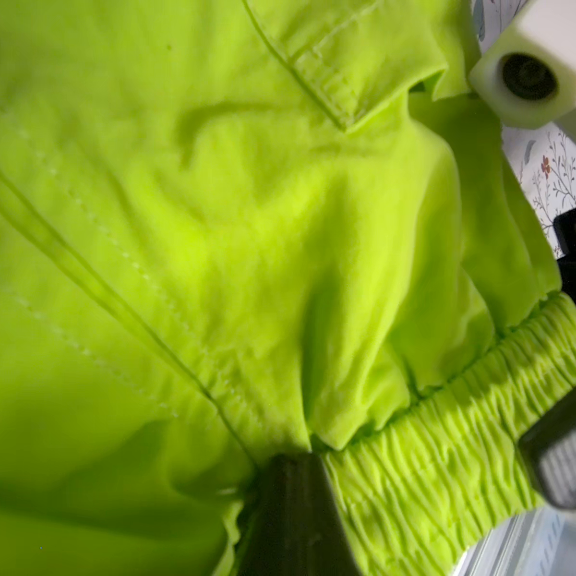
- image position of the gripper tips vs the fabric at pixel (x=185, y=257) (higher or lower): lower
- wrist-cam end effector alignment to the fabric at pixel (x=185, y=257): left 2.6 centimeters and up 5.9 centimeters
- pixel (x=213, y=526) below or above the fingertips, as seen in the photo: below
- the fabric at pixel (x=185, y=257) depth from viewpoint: 7.8 centimeters
